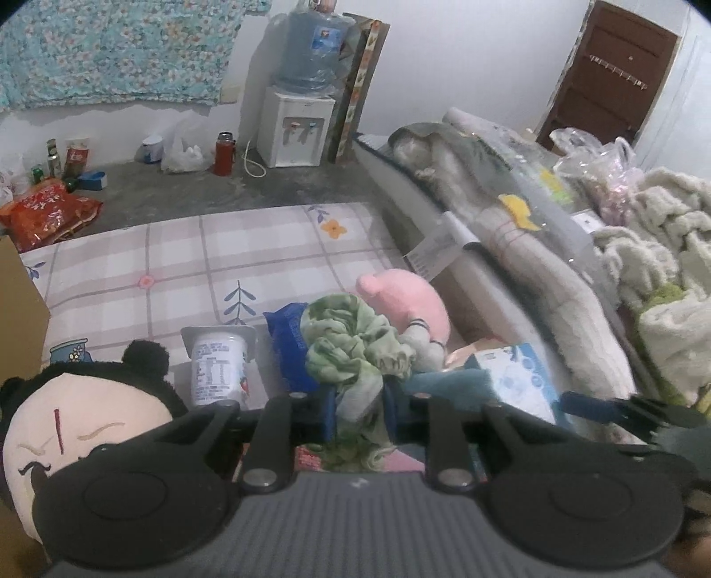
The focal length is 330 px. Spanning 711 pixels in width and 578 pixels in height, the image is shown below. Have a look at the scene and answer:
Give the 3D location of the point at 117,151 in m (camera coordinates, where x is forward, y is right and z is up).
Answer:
(1.155, -1.149, 0.738)

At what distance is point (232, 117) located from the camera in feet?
4.432

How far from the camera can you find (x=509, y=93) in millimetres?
1818

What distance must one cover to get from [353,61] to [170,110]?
87.5cm

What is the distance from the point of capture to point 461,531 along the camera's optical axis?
4.5cm

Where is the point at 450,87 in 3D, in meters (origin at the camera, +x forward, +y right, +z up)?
(1.640, 0.551, 1.310)

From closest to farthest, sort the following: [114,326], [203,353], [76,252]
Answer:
1. [203,353]
2. [114,326]
3. [76,252]

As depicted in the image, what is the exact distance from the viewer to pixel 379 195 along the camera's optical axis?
51.6cm

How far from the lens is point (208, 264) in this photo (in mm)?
362

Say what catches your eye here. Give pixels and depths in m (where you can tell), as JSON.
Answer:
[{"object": "blue packet", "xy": [287, 343], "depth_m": 0.281}, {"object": "water dispenser", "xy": [298, 125]}, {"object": "pink plush", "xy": [407, 300], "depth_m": 0.288}, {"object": "checked sheet", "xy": [178, 258], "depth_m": 0.355}, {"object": "yogurt cup", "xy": [218, 374], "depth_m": 0.232}, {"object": "crumpled green cloth", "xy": [356, 347], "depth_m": 0.139}]

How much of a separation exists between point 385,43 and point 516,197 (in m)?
1.494

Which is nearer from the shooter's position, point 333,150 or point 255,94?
point 255,94

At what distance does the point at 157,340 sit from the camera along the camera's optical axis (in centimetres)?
28.5

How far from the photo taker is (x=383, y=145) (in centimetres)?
52.7

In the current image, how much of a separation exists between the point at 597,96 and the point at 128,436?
2925mm

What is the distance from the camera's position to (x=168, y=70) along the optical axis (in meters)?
1.008

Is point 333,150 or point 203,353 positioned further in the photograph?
point 333,150

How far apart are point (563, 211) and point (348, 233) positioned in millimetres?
293
